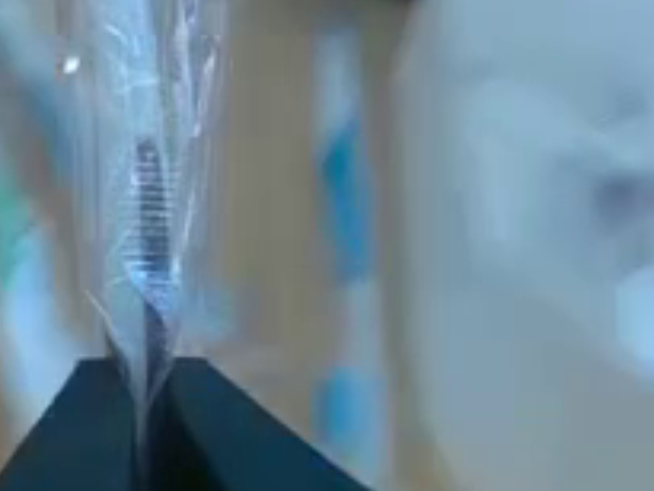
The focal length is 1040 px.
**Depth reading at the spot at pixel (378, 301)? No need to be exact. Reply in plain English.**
I'd say 310 millimeters.

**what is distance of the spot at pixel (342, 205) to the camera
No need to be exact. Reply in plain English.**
Somewhere near 329 millimeters.

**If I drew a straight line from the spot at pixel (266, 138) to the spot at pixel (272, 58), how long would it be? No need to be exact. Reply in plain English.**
roughly 40 millimeters

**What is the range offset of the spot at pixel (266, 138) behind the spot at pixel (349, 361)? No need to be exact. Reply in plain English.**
Roughly 48 millimeters.

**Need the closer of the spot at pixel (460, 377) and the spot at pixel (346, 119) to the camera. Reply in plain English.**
The spot at pixel (460, 377).

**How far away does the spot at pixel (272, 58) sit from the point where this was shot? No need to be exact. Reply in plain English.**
The depth is 367 millimeters.

